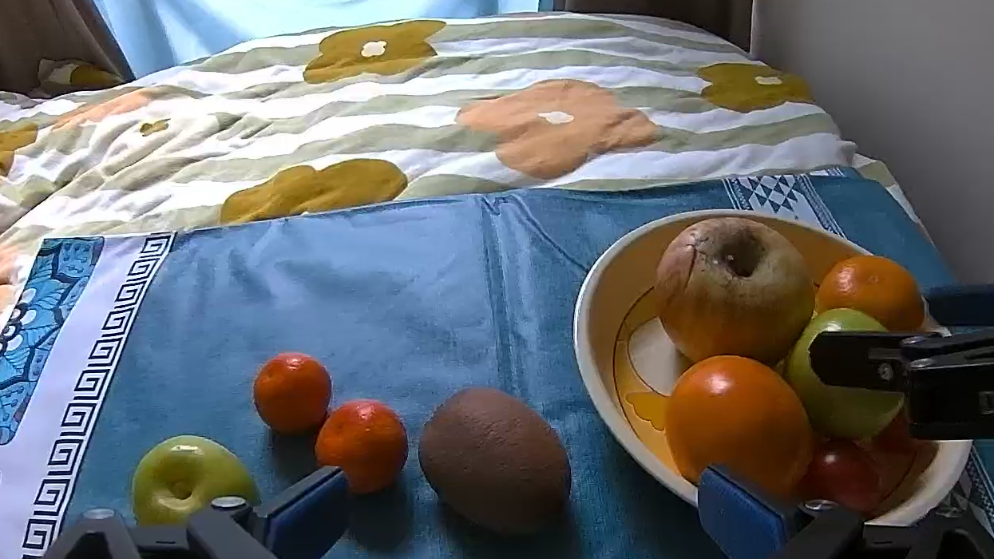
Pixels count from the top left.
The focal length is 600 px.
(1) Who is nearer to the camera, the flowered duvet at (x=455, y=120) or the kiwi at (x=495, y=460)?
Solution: the kiwi
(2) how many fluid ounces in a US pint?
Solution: 16 fluid ounces
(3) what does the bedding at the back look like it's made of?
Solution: It looks like woven fabric, maybe cotton.
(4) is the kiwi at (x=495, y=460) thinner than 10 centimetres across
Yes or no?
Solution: yes
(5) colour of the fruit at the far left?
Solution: yellowish green
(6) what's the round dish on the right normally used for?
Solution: It's normally used for holding or serving food.
